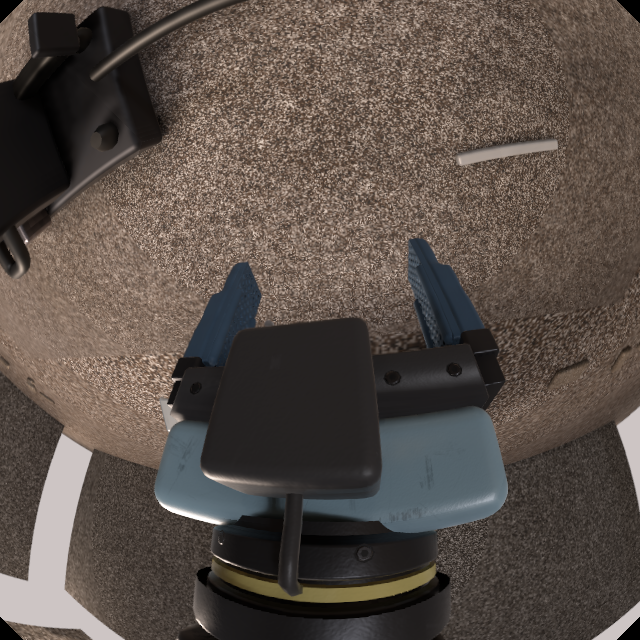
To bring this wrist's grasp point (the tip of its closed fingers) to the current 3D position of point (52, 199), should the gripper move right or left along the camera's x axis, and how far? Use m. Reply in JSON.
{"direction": "left", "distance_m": 0.285}

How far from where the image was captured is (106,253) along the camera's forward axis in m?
0.287

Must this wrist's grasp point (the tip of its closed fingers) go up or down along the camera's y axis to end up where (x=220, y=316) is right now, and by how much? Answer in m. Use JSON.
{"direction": "down", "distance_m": 0.030}

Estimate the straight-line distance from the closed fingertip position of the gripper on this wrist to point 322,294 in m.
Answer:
0.181

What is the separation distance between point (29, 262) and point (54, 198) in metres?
0.088

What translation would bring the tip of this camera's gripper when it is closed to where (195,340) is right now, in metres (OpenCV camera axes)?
(-0.061, 0.040, -0.047)

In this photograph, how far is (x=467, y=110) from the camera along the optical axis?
0.544 feet

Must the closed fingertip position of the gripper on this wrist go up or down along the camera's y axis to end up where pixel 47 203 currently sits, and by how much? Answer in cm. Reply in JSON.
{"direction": "up", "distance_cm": 9.1}

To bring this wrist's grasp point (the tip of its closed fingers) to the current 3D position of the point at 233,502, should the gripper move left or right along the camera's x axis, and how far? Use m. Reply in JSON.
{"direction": "left", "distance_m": 0.026}

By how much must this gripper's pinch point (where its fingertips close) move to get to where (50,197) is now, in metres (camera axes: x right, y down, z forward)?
(-0.274, -0.091, -0.015)

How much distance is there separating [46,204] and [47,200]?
2.1 centimetres

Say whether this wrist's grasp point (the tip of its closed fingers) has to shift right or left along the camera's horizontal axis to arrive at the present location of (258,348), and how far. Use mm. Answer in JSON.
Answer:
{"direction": "left", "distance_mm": 19}

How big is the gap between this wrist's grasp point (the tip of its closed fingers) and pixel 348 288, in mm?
176

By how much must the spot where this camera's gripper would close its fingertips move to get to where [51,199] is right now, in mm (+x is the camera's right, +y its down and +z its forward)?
(-280, -92, -9)

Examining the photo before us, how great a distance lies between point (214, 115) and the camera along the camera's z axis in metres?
0.182

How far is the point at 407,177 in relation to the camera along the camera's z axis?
8.86 inches

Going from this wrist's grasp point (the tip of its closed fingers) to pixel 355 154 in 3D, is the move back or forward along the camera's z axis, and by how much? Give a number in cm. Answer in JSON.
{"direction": "forward", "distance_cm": 5.8}

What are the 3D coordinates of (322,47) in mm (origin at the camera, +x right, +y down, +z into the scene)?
(2, -234, 138)

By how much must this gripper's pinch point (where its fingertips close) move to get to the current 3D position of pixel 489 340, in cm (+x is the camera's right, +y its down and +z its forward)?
(5.3, 3.8, -7.7)
